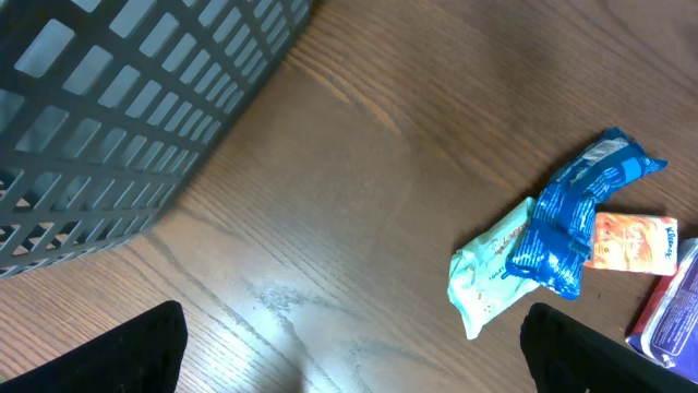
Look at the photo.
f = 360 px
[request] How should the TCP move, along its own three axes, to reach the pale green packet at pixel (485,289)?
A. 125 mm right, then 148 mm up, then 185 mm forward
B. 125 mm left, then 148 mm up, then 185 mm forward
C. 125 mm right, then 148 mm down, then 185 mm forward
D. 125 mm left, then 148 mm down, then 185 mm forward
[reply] C
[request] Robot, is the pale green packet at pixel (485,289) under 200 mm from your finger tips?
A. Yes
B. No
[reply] B
